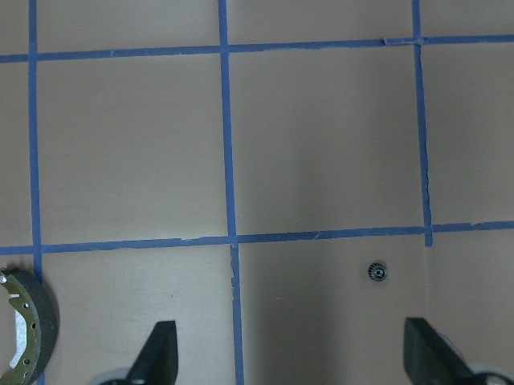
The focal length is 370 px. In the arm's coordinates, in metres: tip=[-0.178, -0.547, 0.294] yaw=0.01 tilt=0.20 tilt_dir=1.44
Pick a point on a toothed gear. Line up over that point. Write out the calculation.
Toothed gear: at (377, 272)
Going straight down, the gripper lands at: (265, 261)
Offset right in the image ≈ 0.139 m
Offset up in the image ≈ -0.015 m
Image right, in the arm's axes = (cos(yaw), sin(yaw)) = (cos(0.01), sin(0.01)) = (1.000, 0.010)
Image up, in the arm's axes = (-sin(yaw), cos(yaw)) = (-0.010, 1.000)
Move = offset right × image right + offset up × image up = 0.139 × (1.000, 0.010) + (-0.015) × (-0.010, 1.000) = (0.139, -0.014) m
New position = tip + move = (-0.178, -0.547) + (0.139, -0.014) = (-0.039, -0.561) m
Length of the move = √(0.139² + (-0.014)²) = 0.140 m
Already lined up (within 0.02 m)? 0.140 ≥ 0.02, so no
